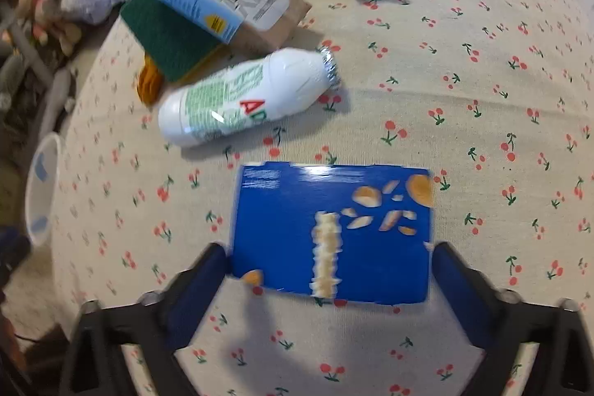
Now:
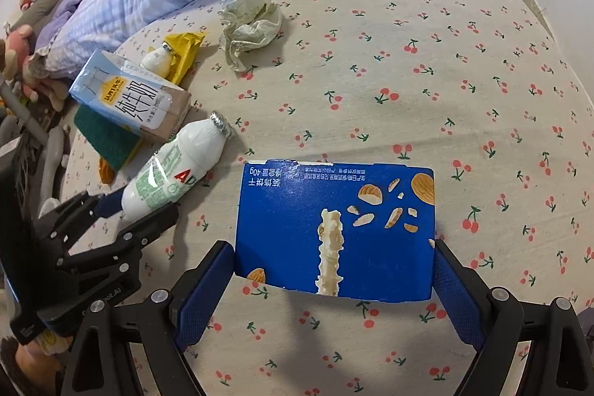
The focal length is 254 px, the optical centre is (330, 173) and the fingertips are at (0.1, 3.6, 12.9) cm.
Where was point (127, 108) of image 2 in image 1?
out of view
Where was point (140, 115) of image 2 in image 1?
[244, 8]
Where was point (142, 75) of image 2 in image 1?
out of view
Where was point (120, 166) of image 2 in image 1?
[177, 78]
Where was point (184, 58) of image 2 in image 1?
out of view
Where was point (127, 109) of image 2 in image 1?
out of view
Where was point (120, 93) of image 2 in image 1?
out of view
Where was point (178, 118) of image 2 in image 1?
[293, 28]
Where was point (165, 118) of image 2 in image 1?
[278, 21]
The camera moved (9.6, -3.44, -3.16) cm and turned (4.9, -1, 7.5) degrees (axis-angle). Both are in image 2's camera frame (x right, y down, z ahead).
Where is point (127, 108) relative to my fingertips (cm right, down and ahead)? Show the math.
Same point in image 1: out of view, so can't triangulate
Estimated depth ≈ 15.2 cm
Right of the camera ≈ -16.5 cm
Down from the camera ≈ -5.3 cm
Offset = (right, down, depth) - fingertips = (-16.5, -5.3, 15.2) - (0.1, 3.6, 12.9) = (-16.6, -8.9, 2.3) cm
If I closed now, would that point be between the fingertips? no
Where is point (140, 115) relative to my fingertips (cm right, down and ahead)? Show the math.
Same point in image 1: (244, 8)
Lens distortion: too large to triangulate
Estimated depth ≈ 15.9 cm
Right of the camera ≈ -15.4 cm
Down from the camera ≈ -4.8 cm
Offset = (right, down, depth) - fingertips = (-15.4, -4.8, 15.9) - (0.1, 3.6, 12.9) = (-15.5, -8.4, 3.0) cm
If I closed now, would that point be between the fingertips? no
